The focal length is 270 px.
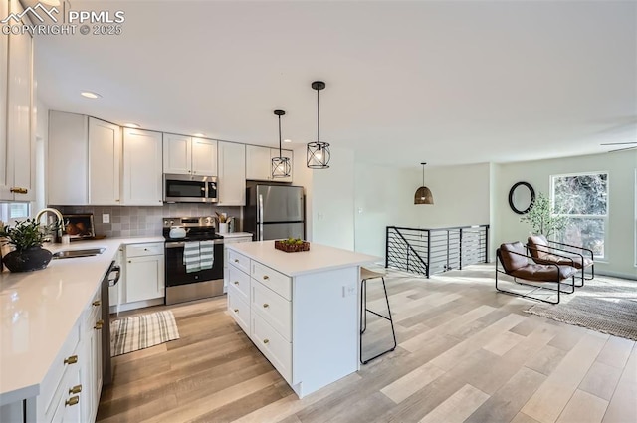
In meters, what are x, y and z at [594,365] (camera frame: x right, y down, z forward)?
(2.34, 1.31, 2.32)

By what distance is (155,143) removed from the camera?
12.5ft

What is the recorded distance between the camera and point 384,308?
363 centimetres

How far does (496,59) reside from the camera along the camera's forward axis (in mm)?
1913

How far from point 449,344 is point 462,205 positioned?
5002mm

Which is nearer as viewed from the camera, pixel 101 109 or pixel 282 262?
pixel 282 262

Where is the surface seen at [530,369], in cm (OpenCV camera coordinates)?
(175, 131, 226)

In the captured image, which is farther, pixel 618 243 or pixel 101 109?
pixel 618 243

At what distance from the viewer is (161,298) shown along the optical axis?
3725 millimetres

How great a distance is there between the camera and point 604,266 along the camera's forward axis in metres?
5.22

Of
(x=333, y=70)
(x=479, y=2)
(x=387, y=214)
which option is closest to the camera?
(x=479, y=2)

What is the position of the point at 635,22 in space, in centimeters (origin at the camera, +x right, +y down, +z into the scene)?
(178, -106, 154)

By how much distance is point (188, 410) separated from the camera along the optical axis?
1.81m

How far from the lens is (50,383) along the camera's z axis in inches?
34.6

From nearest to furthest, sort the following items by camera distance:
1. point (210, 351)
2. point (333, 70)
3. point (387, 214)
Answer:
point (333, 70) → point (210, 351) → point (387, 214)

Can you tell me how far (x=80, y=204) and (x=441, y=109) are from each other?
4255 millimetres

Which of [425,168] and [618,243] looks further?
[425,168]

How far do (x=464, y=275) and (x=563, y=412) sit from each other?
144 inches

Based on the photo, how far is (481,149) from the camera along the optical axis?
4871mm

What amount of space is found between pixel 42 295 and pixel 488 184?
729 centimetres

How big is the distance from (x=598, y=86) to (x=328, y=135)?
9.01ft

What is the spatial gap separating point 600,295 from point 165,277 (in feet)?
20.5

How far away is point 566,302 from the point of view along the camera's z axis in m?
3.79
